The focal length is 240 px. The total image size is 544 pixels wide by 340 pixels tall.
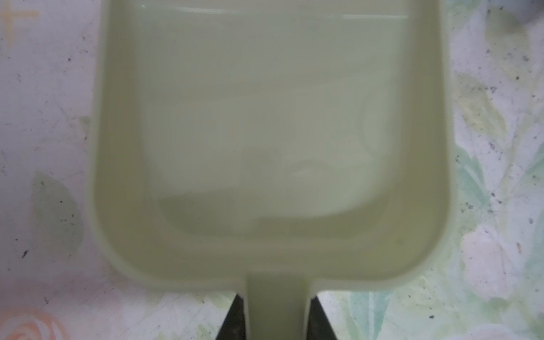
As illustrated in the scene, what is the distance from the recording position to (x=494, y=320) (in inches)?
5.79

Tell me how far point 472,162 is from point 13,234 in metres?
0.272

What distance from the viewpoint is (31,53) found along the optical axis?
13.9 cm

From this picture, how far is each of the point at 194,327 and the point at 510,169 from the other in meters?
0.209

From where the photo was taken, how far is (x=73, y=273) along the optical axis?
143 millimetres

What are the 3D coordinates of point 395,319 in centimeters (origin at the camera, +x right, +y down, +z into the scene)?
(7.5, 8.4, 14.6)

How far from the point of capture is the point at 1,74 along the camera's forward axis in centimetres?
13.9

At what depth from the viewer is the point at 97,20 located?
0.456ft

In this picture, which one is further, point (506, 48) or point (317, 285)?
point (506, 48)

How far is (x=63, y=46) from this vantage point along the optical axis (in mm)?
139

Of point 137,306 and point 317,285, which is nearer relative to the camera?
point 317,285

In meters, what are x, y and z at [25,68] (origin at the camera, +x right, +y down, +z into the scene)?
(-0.140, -0.054, 0.139)

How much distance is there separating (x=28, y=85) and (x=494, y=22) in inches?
10.84

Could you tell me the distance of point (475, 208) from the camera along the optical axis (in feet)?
0.476

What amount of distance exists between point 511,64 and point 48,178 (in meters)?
0.280

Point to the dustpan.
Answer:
[276,126]

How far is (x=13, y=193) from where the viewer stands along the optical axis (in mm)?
141
